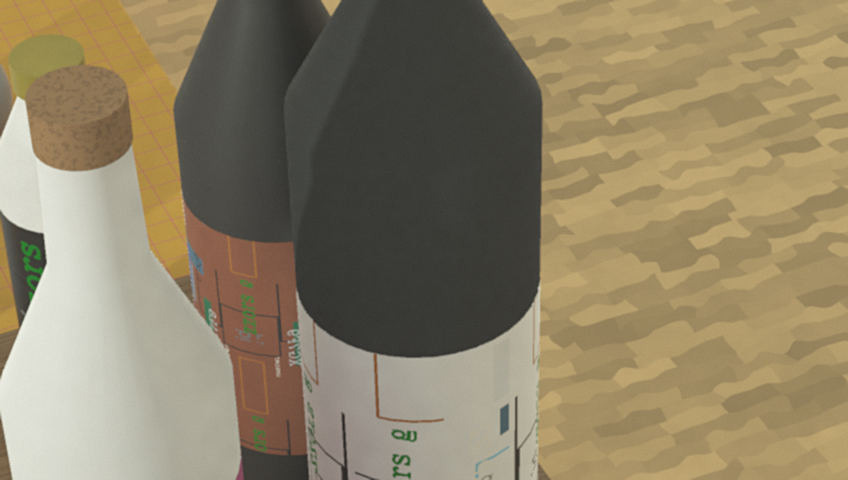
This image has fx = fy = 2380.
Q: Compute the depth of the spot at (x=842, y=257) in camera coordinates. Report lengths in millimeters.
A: 2042
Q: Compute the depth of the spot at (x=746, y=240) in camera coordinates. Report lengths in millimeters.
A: 2062
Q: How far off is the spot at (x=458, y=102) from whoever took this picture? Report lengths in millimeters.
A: 772
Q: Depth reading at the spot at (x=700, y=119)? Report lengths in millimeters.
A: 2199
